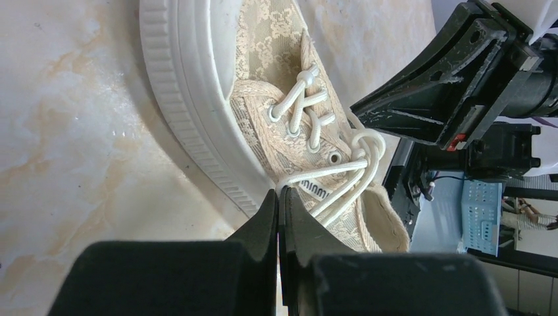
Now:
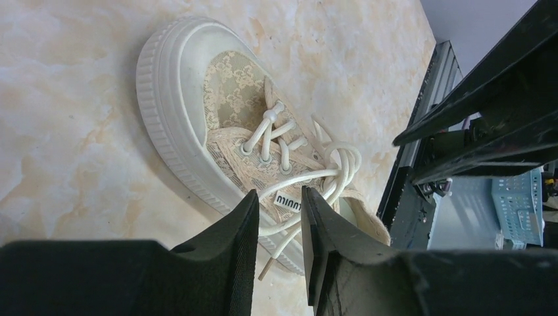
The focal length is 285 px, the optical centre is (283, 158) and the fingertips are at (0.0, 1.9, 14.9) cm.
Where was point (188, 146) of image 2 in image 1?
[206, 96]
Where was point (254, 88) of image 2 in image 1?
[289, 41]
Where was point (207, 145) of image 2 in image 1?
[231, 99]
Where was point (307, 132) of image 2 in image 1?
[336, 109]
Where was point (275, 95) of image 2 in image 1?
[311, 54]
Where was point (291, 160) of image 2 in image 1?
[321, 137]
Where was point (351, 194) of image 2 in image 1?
[373, 187]
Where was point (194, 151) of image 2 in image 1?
[212, 104]
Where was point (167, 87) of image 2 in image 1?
[190, 9]
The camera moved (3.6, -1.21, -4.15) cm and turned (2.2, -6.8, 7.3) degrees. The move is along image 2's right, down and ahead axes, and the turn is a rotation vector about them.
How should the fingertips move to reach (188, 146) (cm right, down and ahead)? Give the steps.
In image 1: (206, 96)
Lens distortion: small
With the camera's turn undone = (206, 96) rotated by (-2.2, 6.8, -7.3) degrees = (235, 117)
Disparity in x = 235 - 188 = 47 px
Pixels from centre = 235 - 283 = -48 px
Depth = (focal length * move right - pixels from centre * move ahead) / disparity = (285 * 3.6 - (-48) * (-4.15)) / 47 = (1026 - 199.2) / 47 = 826.8 / 47 = 17.6 cm
Right of the camera = (x - centre x) * depth / focal length = (188 - 283) * 17.6 / 285 = -5.9 cm
Down from the camera = (y - centre y) * depth / focal length = (146 - 158) * 17.6 / 285 = -0.7 cm
From the fingertips = (right, down, depth) - fingertips = (-5.9, -0.7, 17.6) - (0.0, 1.9, 14.9) = (-5.9, -2.6, 2.7) cm
Is that point where the fingertips would close? no
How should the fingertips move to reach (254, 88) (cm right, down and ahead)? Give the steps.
In image 1: (289, 41)
Lens distortion: small
With the camera's turn undone = (289, 41) rotated by (-2.2, 6.8, -7.3) degrees = (308, 51)
Disparity in x = 308 - 254 = 54 px
Pixels from centre = 308 - 283 = 25 px
Depth = (focal length * move right - pixels from centre * move ahead) / disparity = (285 * 3.6 - 25 * (-4.15)) / 54 = (1026 - (-103.75)) / 54 = 1129.75 / 54 = 20.9 cm
Right of the camera = (x - centre x) * depth / focal length = (254 - 283) * 20.9 / 285 = -2.1 cm
Down from the camera = (y - centre y) * depth / focal length = (88 - 158) * 20.9 / 285 = -5.1 cm
From the fingertips = (right, down, depth) - fingertips = (-2.1, -5.1, 20.9) - (0.0, 1.9, 14.9) = (-2.1, -7.0, 6.0) cm
Is that point where the fingertips would close? no
